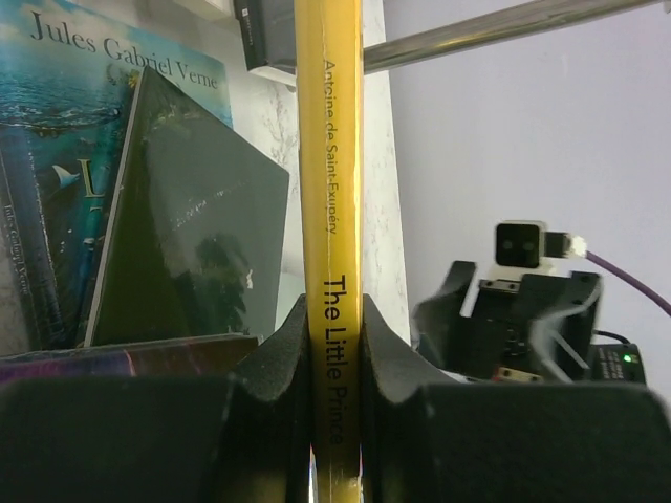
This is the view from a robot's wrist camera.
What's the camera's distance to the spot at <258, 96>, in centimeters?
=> I'd say 38.6 centimetres.
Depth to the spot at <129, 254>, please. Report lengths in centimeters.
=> Roughly 20.3 centimetres.
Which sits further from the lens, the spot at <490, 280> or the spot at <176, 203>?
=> It would be the spot at <490, 280>.
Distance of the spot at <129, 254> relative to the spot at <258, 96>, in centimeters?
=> That's roughly 23.7 centimetres.
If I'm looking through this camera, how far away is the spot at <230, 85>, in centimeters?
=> 34.9 centimetres.
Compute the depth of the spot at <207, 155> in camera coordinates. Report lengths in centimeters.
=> Around 25.6 centimetres.
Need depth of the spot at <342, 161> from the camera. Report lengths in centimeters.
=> 9.2 centimetres.
